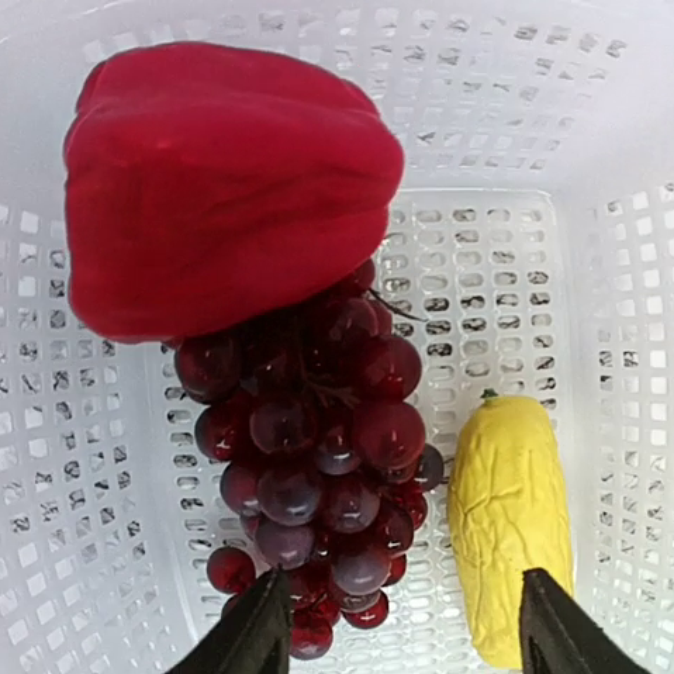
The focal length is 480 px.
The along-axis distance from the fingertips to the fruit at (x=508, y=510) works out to 55 mm.
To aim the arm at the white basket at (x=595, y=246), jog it 82 mm to the right and 47 mm up.
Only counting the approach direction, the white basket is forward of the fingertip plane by 127 mm.
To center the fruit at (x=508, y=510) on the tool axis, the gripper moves 36 mm to the right and 28 mm down.
